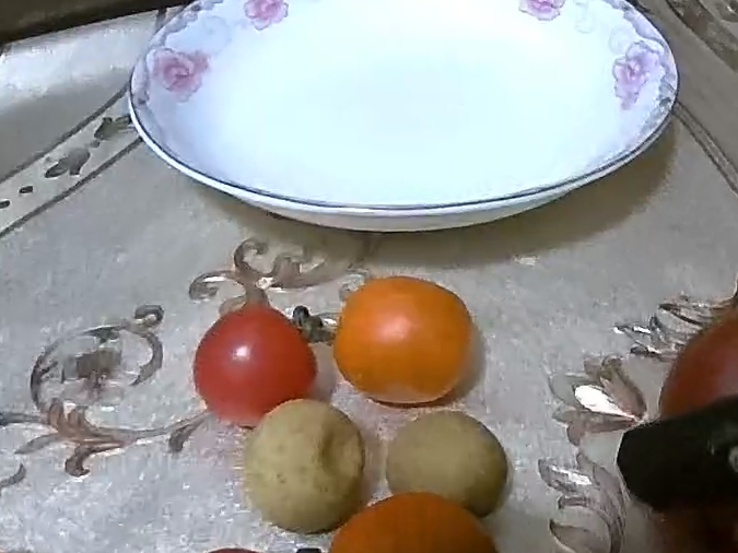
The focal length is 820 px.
Would a coin placed midway between the orange at (405,333) and the small red tomato at (253,359) be on the left of the small red tomato at (253,359) in the photo?
1. no 2. yes
Answer:
1
To line the orange at (405,333) up vertically with the small red tomato at (253,359) in the picture, must the orange at (405,333) slide to the left?
1. no 2. yes
Answer:
2
